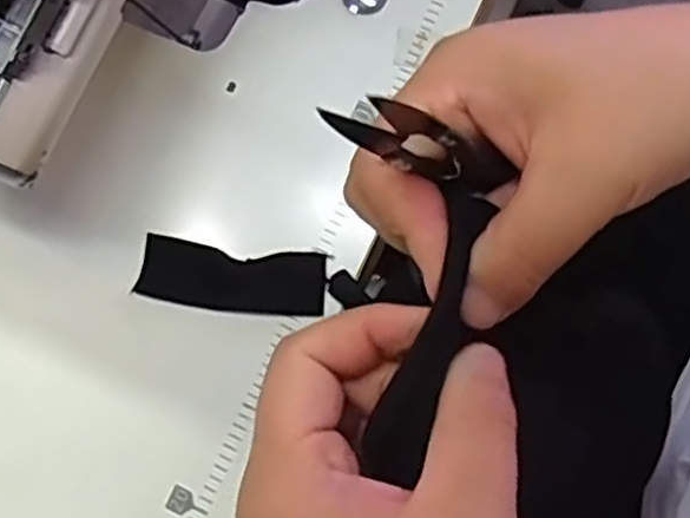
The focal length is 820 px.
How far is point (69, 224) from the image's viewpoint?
0.41 m

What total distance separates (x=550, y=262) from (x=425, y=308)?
0.118ft

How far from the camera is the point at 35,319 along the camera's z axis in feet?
1.35

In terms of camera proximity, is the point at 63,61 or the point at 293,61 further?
the point at 293,61

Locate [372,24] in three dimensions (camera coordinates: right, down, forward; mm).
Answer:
(14, -121, 415)

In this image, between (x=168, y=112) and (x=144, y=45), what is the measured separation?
4.0 centimetres

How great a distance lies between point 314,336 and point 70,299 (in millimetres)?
224

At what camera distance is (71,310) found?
16.12 inches

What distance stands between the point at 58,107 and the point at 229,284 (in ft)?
0.39

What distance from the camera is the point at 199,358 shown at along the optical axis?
1.316ft

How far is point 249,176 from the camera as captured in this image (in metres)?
0.41

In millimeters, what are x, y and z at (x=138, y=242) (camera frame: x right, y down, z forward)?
(-100, -9, 409)

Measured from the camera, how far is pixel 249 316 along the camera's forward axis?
400mm

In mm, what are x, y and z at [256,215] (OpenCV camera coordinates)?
(-43, -22, 406)

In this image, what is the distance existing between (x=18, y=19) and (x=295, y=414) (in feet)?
0.62

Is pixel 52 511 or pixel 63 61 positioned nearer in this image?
pixel 63 61

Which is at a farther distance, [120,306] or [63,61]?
[120,306]

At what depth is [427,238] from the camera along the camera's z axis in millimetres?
226

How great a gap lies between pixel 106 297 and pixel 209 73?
122mm

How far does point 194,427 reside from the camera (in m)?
0.40

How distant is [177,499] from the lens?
0.39 m
